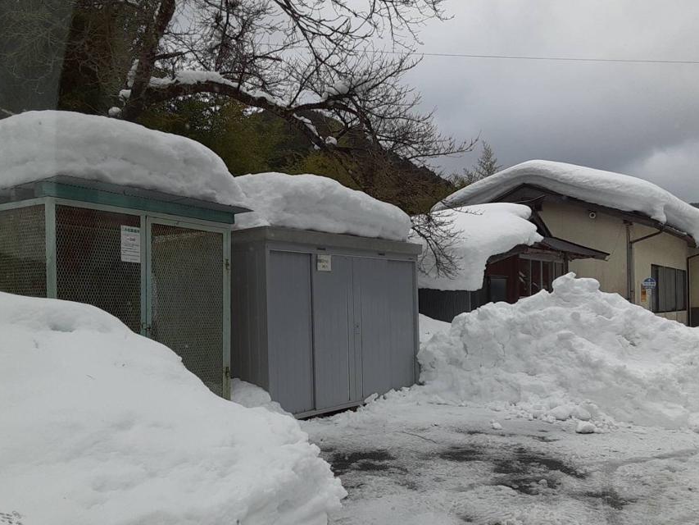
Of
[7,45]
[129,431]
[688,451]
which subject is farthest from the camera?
[688,451]

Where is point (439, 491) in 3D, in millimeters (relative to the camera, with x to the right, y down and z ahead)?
(643, 1634, 4271)

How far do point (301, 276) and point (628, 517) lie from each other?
3.90m

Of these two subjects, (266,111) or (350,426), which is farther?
(266,111)

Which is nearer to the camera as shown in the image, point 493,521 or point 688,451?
point 493,521

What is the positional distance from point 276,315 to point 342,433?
1.38 m

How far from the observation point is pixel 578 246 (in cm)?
1524

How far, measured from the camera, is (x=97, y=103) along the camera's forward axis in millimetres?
6360

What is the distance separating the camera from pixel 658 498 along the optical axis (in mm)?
4115

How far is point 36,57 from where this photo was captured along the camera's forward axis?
11.0ft

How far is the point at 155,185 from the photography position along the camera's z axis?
482 cm

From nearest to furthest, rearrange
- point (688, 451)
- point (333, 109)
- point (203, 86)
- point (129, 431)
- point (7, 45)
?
1. point (129, 431)
2. point (7, 45)
3. point (688, 451)
4. point (203, 86)
5. point (333, 109)

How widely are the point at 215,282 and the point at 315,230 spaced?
4.94 feet

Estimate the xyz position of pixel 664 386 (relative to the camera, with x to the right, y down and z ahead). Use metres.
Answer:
(3.62, 1.43, 6.85)

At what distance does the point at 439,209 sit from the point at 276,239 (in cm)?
727

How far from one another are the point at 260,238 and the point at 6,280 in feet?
9.89

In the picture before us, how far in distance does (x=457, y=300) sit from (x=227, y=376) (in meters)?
7.72

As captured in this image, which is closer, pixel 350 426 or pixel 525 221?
pixel 350 426

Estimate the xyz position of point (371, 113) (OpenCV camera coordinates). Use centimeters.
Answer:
(36, -244, 982)

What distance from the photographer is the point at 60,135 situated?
13.1 feet

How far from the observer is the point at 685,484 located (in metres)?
4.43

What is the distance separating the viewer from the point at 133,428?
241cm

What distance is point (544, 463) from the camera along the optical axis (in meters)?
4.95
